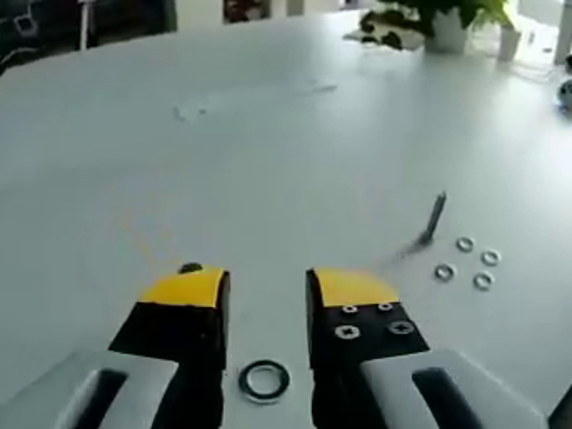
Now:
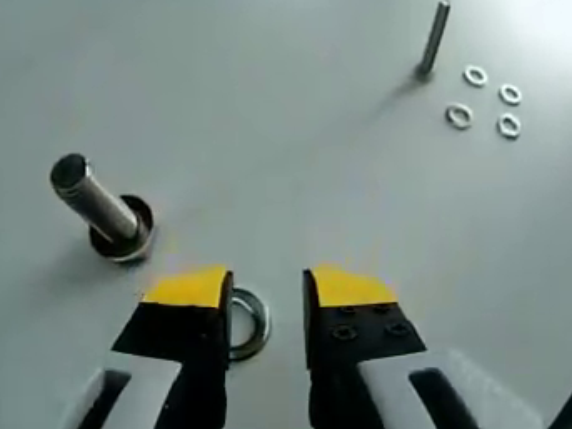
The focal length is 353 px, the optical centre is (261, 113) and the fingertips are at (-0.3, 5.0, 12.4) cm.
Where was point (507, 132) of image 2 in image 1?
[482, 285]
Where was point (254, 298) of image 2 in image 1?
[280, 367]
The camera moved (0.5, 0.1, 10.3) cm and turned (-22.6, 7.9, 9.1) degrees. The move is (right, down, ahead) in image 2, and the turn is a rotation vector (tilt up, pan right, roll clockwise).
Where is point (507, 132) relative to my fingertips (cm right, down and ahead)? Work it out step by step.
Match in image 1: (482, 285)
Lens distortion: too large to triangulate
Depth ≈ 18.9 cm
Right of the camera ≈ 16.0 cm
Down from the camera ≈ 1.2 cm
From the fingertips = (right, down, depth) − fingertips = (16.0, 1.2, 18.9) − (-0.3, 5.0, 12.4) = (16.3, -3.8, 6.5) cm
Would closing now pinch that exact spot? no
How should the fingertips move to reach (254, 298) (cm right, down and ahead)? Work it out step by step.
Match in image 1: (280, 367)
Lens distortion: too large to triangulate
Depth ≈ 14.4 cm
Right of the camera ≈ -0.3 cm
Down from the camera ≈ 8.4 cm
From the fingertips = (right, down, depth) − fingertips = (-0.3, 8.4, 14.4) − (-0.3, 5.0, 12.4) = (0.0, 3.4, 2.0) cm
Would closing now pinch that exact spot? no
